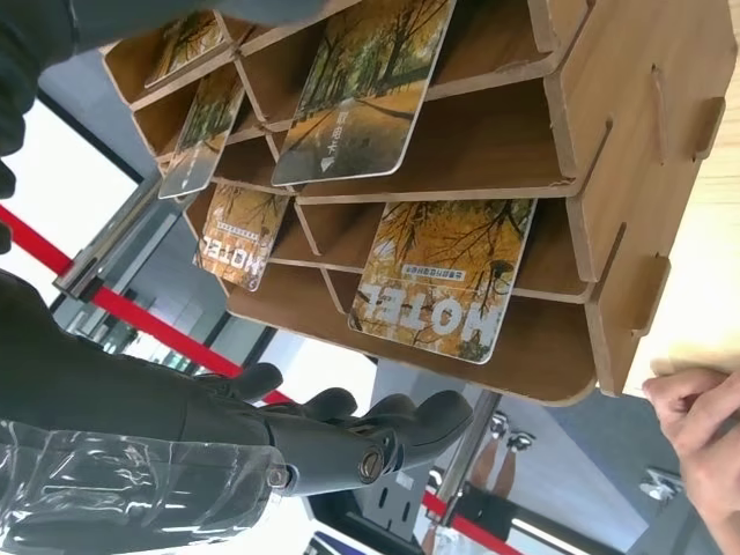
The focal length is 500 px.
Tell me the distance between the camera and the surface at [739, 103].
Around 18.2 cm.
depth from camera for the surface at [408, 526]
Around 115.3 cm.
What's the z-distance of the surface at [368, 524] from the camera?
Around 106.3 cm.
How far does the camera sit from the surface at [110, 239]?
Around 103.7 cm.
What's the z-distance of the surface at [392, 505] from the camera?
Around 113.3 cm.
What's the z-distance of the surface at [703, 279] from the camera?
Around 26.6 cm.
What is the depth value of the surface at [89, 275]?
Around 99.5 cm.
